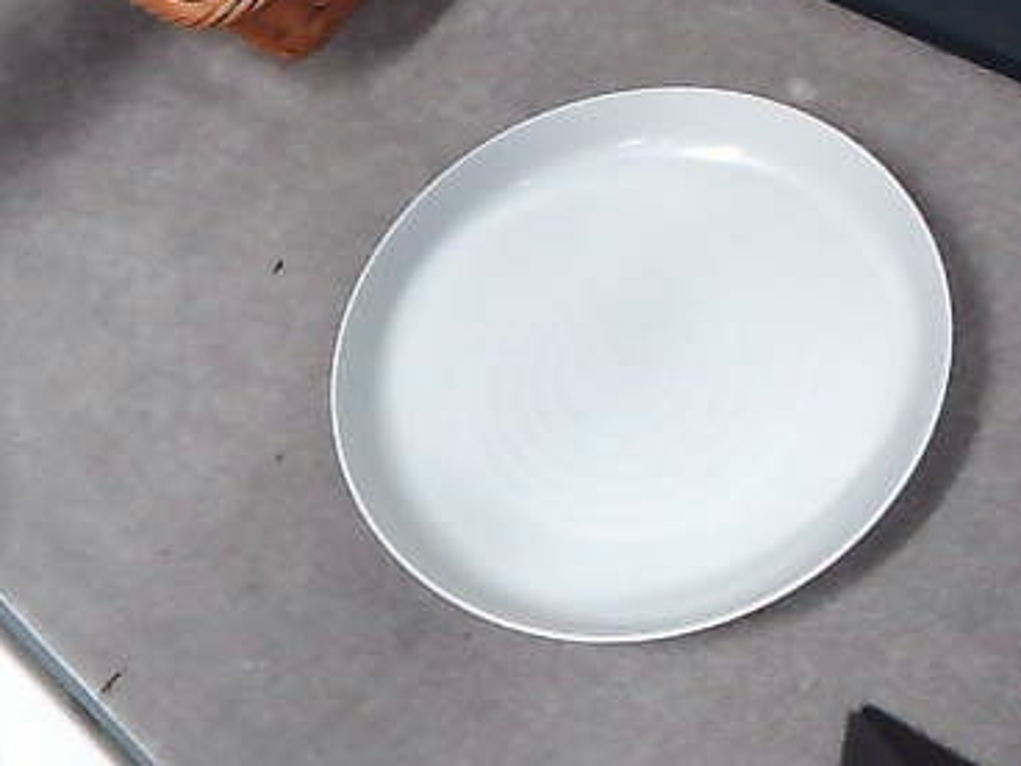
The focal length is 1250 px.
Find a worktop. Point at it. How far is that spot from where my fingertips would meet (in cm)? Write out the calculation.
Where the fingertips would meet: at (428, 751), depth ≈ 12.3 cm
Worktop: at (67, 345), depth ≈ 47.6 cm
Forward = object depth − fingertip depth = 47.6 − 12.3 = 35.3 cm
Right of the fingertips ≈ -13.4 cm
Down from the fingertips ≈ -7.0 cm
Distance = √(forward² + right² + down²) = √(35.3² + (-13.4)² + (-7.0)²) = 38.4 cm
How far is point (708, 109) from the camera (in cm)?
40.2
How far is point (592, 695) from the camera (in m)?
0.355
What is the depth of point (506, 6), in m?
0.469
